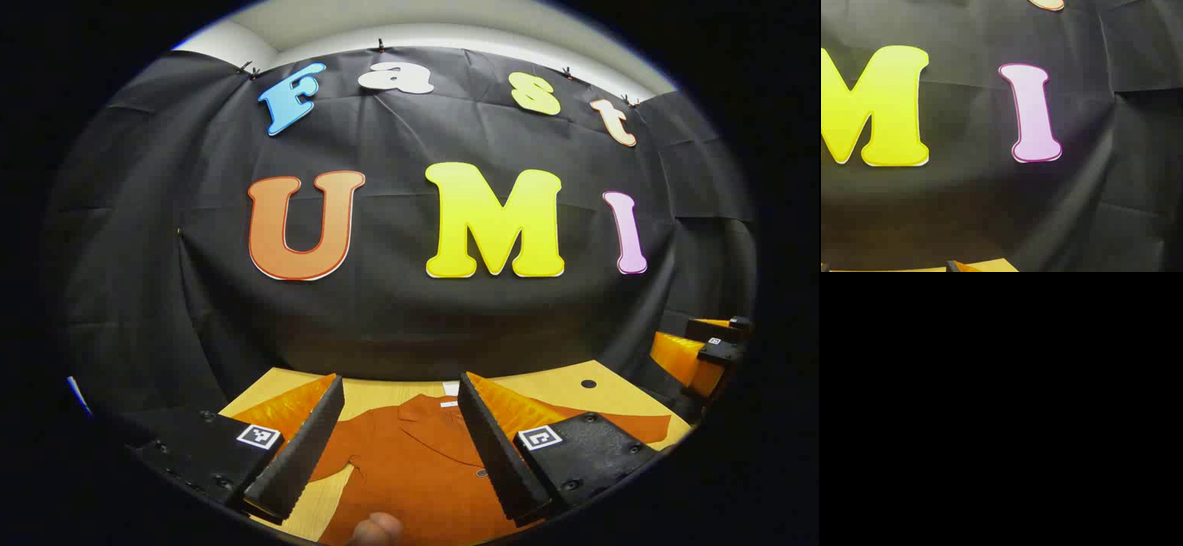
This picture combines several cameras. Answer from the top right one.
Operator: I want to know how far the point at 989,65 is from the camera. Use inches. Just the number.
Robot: 26.7
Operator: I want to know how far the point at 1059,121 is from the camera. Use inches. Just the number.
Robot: 30.1
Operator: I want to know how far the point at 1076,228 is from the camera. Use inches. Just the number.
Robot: 33.5
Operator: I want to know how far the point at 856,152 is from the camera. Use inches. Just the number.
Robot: 18.2
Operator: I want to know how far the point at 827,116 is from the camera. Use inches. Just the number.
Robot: 17.0
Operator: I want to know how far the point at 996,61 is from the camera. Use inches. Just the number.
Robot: 27.4
